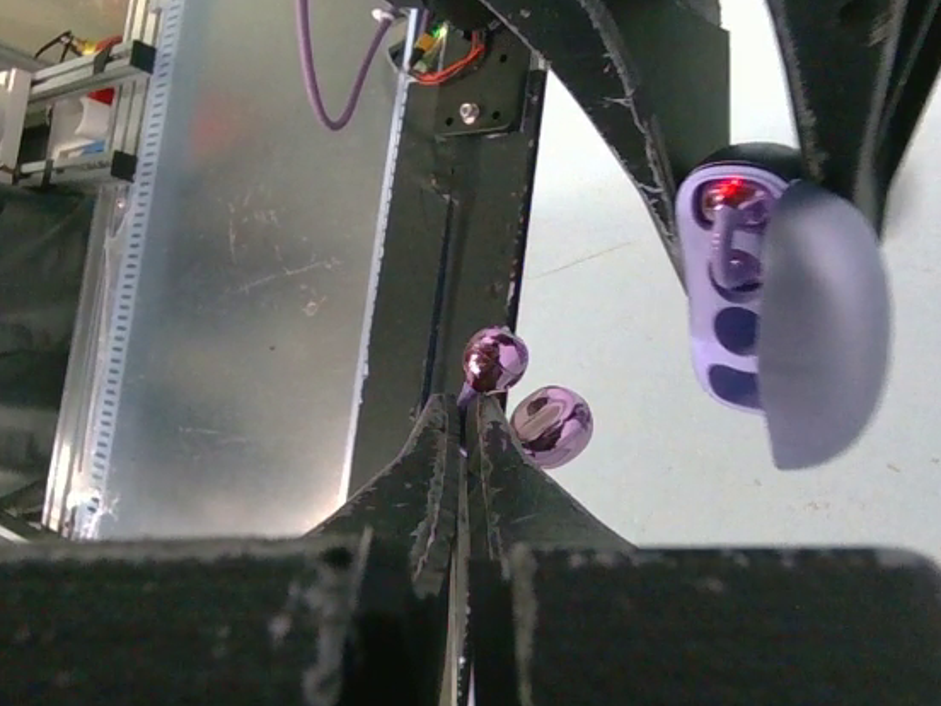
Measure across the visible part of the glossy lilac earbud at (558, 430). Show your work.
True size: about 1.5 cm
Opposite edges: (532, 392), (575, 456)
Size in the image = sqrt((575 - 532)^2 + (456 - 392)^2) = 77 px
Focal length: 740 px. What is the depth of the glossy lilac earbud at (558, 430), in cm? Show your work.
Depth = focal length * true size / size in the image = 740 * 1.5 / 77 = 14.4 cm
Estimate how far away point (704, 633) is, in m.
0.032
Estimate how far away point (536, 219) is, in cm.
47.5
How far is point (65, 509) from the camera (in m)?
0.779
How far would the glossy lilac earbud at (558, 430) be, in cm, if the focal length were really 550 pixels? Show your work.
Depth = focal length * true size / size in the image = 550 * 1.5 / 77 = 10.7 cm
